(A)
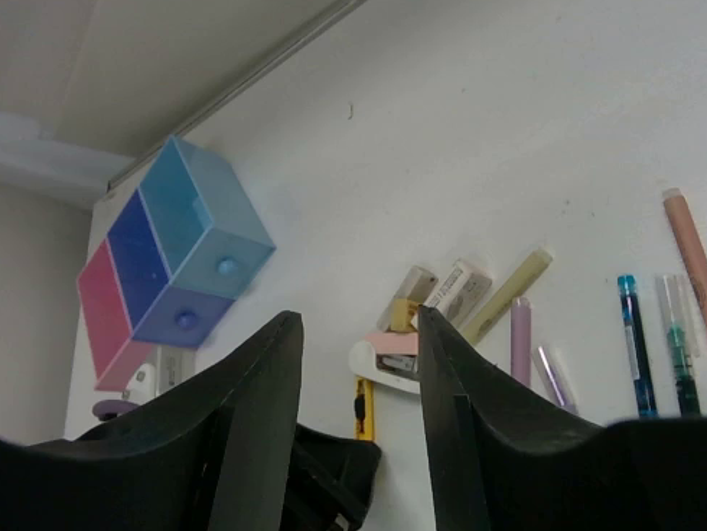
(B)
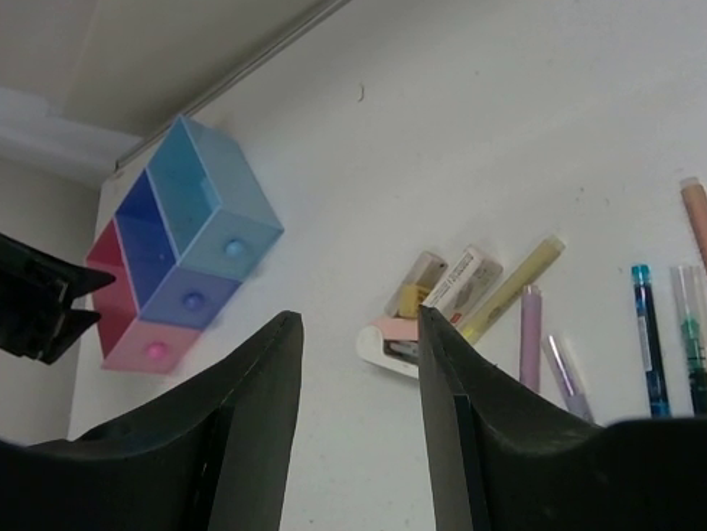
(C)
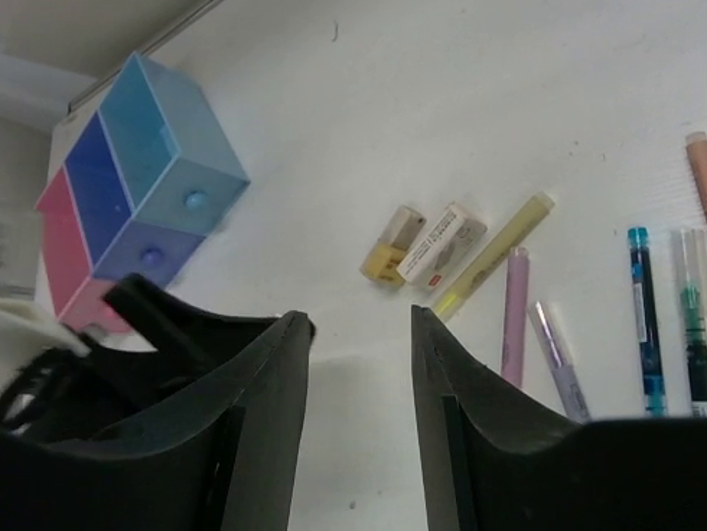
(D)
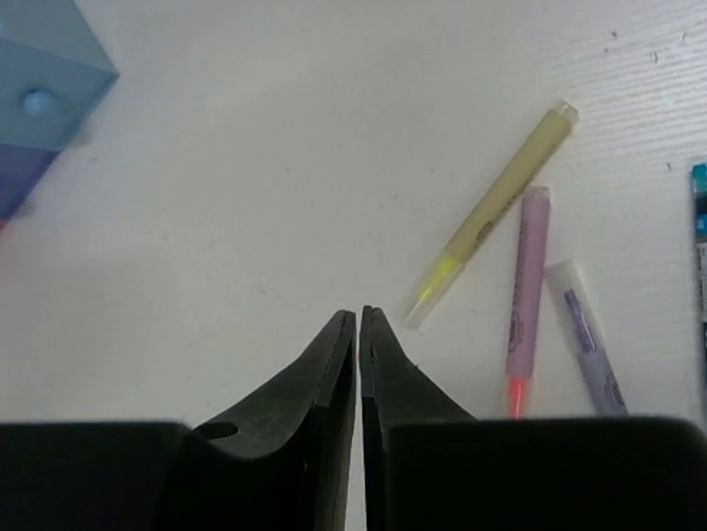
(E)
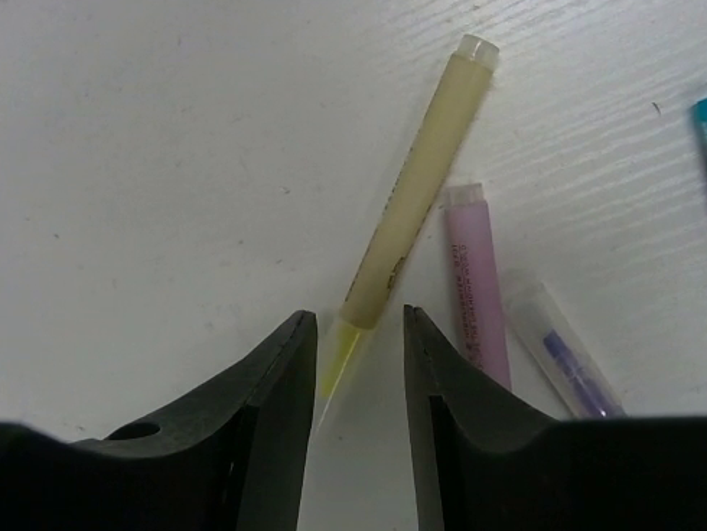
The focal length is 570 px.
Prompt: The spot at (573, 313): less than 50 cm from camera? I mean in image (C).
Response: Yes

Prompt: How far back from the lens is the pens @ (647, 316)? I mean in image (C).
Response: Looks like 27.7 cm.

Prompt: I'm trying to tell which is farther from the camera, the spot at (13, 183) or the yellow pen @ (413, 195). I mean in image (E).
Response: the spot at (13, 183)

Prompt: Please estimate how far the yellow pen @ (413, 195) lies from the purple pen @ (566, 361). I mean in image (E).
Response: roughly 5.9 cm

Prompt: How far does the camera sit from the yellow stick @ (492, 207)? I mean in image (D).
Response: 24.2 cm, roughly.

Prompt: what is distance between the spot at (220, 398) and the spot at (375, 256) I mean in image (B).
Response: Roughly 37.9 cm in a straight line.

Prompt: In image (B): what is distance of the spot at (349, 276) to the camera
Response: Its depth is about 47.9 cm.

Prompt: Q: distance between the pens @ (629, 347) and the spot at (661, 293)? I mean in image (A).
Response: Estimated: 3.4 cm.

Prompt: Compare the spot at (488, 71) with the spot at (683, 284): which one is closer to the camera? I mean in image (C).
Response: Closer: the spot at (683, 284)

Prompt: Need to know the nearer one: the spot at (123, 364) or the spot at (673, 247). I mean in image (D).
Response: The spot at (673, 247) sits closer.

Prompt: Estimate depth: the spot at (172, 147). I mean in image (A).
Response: Approximately 61.9 cm.

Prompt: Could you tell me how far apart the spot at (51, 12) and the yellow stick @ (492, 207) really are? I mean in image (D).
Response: approx 30.0 cm

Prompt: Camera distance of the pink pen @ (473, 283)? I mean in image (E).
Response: It's about 14.7 cm away.

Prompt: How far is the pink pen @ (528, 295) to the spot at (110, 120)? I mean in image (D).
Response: Straight line: 28.5 cm.

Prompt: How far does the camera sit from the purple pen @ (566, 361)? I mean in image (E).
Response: Depth: 14.8 cm.

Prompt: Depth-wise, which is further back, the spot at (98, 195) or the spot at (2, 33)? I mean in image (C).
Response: The spot at (2, 33) is further.

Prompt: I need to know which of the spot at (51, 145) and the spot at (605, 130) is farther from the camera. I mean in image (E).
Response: The spot at (51, 145) is further.

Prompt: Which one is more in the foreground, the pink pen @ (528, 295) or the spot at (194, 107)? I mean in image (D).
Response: The pink pen @ (528, 295) is closer to the camera.

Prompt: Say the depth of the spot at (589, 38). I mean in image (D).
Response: The camera is 22.9 cm from the spot at (589, 38).

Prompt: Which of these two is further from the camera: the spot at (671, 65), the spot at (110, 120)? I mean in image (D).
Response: I think the spot at (110, 120).

